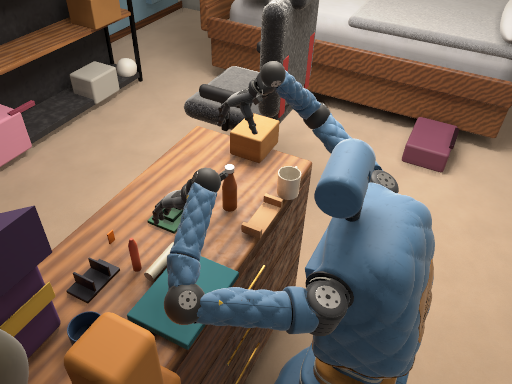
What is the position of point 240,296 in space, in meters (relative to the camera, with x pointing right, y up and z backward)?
(-0.034, -0.232, -1.010)

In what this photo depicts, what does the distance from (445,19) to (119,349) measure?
347.0 centimetres

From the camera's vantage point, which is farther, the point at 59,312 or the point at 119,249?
the point at 119,249

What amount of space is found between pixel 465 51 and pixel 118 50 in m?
3.263

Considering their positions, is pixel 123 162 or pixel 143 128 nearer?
pixel 123 162

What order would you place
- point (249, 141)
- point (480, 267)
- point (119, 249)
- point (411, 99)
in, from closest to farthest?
point (119, 249) → point (249, 141) → point (480, 267) → point (411, 99)

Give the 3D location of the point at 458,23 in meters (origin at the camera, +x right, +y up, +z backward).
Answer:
(1.498, 1.246, -3.363)

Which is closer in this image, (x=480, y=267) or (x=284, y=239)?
(x=284, y=239)

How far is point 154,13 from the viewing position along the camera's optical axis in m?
5.281

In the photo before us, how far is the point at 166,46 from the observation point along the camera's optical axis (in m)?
4.771

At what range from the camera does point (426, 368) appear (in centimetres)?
208.6

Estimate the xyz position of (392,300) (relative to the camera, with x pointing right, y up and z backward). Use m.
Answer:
(0.319, -0.253, -1.062)

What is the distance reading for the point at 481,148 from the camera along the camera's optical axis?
11.441 feet

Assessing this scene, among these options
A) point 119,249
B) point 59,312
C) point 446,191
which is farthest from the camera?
point 446,191

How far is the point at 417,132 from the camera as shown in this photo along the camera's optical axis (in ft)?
10.938

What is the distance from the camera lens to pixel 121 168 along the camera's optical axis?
3.155m

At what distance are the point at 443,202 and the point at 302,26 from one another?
58.29 inches

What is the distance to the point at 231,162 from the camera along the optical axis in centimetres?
182.3

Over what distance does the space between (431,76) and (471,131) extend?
0.538m

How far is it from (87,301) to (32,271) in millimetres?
255

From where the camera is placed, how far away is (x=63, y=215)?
2.779 meters

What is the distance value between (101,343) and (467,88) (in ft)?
10.232

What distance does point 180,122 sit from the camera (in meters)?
3.636
